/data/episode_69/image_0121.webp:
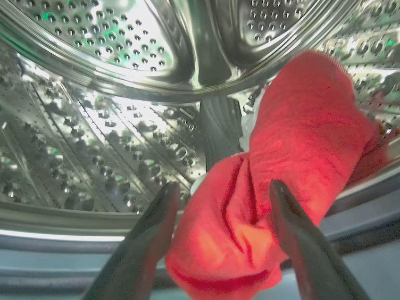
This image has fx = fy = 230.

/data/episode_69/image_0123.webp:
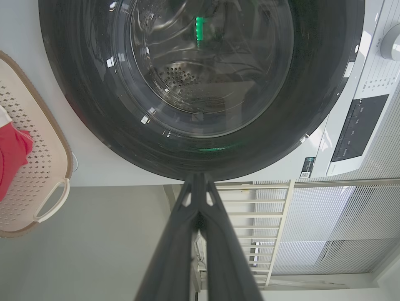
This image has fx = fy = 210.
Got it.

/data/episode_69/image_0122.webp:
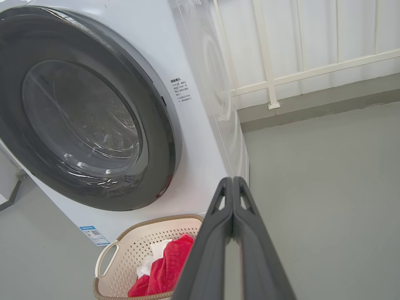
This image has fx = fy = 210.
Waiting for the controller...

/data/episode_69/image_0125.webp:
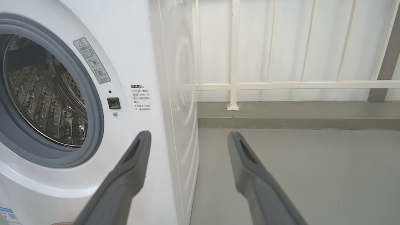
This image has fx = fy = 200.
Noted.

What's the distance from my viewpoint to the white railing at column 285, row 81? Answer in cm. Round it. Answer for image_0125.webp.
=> Maybe 116 cm.
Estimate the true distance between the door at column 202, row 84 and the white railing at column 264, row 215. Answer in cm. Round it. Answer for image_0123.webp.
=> It comes to 146 cm.
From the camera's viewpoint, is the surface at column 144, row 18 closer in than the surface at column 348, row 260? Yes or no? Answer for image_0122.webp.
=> yes
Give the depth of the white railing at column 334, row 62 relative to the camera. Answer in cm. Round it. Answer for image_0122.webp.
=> 110 cm, roughly.
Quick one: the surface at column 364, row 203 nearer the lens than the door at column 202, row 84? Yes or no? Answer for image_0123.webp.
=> no
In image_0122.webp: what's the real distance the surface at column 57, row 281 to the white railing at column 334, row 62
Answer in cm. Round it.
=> My estimate is 167 cm.
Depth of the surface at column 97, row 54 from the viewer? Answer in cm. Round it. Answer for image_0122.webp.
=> It's about 38 cm away.
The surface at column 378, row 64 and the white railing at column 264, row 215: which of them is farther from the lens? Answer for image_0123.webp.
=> The white railing at column 264, row 215 is farther.
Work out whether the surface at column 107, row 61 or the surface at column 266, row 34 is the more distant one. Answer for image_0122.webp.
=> The surface at column 266, row 34, it's more distant.
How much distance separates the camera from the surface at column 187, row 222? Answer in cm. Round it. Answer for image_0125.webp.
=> Its depth is about 58 cm.
